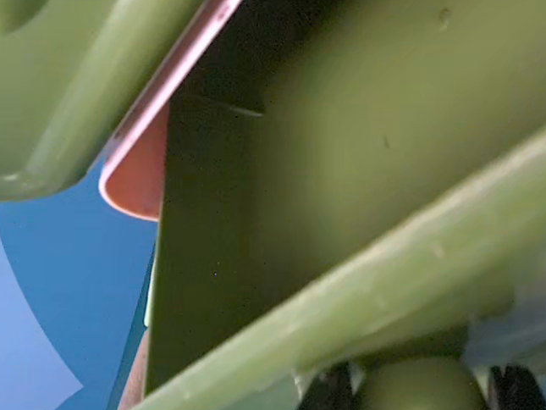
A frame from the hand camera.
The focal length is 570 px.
distance pixel (208, 183) and pixel (145, 188)
Give it in meters. Digits only. 0.019
distance pixel (95, 382) and pixel (417, 296)
Give it in meters. Digits only. 0.672
From the camera, how far is pixel (95, 382), in meters? Digits only. 0.700
